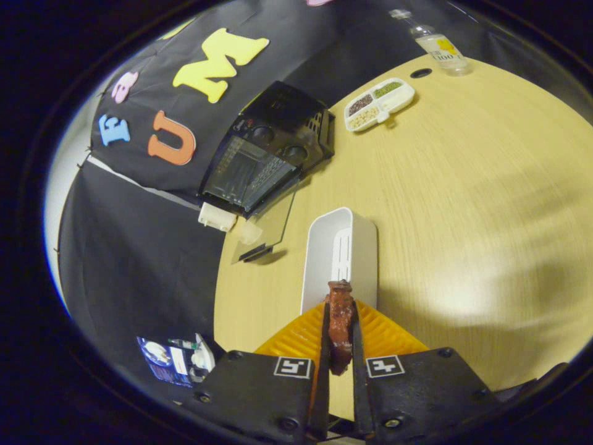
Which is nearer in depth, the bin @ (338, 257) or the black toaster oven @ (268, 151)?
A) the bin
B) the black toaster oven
A) the bin
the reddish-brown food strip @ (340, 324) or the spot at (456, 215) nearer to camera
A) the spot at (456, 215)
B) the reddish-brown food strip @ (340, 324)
B) the reddish-brown food strip @ (340, 324)
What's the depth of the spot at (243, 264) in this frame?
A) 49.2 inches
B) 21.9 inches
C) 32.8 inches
B) 21.9 inches
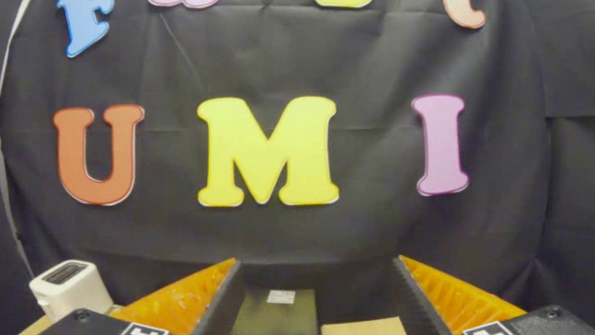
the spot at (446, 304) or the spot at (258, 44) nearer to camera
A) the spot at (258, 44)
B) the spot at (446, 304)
B) the spot at (446, 304)
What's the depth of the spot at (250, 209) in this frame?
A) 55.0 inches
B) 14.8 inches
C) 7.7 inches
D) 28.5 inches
D) 28.5 inches
